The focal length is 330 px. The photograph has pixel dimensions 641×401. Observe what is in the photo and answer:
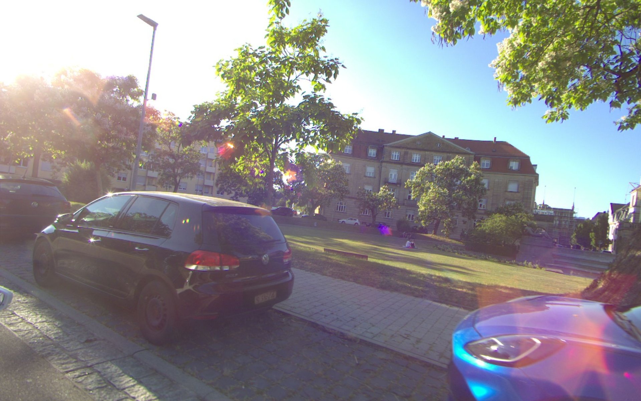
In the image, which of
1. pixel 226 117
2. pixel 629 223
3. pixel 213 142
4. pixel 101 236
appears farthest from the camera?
pixel 629 223

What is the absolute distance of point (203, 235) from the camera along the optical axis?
3335 mm

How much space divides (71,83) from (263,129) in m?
9.50

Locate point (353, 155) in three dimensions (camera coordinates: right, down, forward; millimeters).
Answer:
(6846, -11370, 71593)

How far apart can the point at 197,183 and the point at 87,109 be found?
58632 millimetres

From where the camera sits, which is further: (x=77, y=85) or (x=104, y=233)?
(x=77, y=85)

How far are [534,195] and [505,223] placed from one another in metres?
37.4

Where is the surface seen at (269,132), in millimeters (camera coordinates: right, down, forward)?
(-1319, -1874, 8286)

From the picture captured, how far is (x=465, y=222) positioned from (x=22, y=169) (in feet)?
241

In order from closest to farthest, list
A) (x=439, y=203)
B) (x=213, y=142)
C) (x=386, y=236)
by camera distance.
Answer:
(x=213, y=142)
(x=386, y=236)
(x=439, y=203)

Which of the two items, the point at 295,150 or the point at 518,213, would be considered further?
the point at 518,213

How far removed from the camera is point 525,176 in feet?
213

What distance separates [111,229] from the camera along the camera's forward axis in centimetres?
389

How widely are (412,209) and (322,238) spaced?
44452 mm

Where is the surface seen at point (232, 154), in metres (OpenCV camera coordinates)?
(-2.44, -1.45, 9.02)

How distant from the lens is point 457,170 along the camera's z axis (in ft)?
172

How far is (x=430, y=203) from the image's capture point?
5027 centimetres

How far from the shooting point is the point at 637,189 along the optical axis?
63823 mm

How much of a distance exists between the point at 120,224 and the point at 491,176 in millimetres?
73882

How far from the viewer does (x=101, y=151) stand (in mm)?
12850

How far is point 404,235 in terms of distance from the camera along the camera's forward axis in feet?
164

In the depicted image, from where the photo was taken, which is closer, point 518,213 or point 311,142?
point 311,142

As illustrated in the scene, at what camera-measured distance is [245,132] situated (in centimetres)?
839
